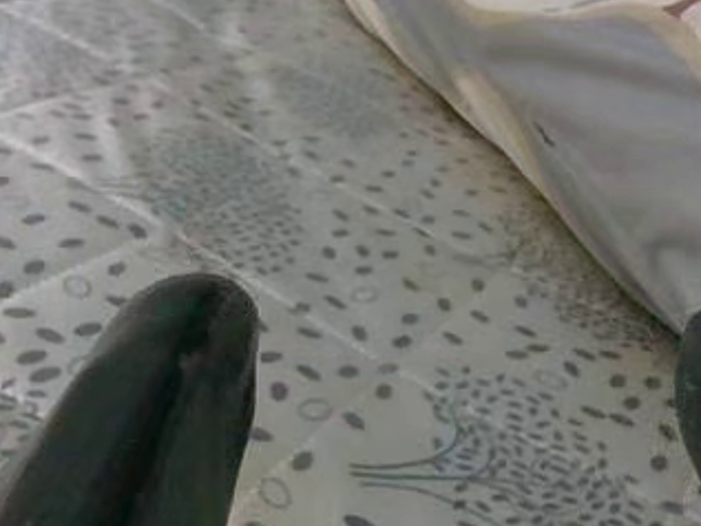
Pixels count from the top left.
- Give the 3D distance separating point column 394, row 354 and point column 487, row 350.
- 3.8 cm
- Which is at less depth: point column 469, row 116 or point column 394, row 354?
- point column 394, row 354
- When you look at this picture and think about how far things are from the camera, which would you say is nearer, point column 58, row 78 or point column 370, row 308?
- point column 370, row 308
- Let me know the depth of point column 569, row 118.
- 34.7 cm
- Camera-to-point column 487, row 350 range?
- 32.8 cm
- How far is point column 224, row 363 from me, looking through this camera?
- 9.0 cm
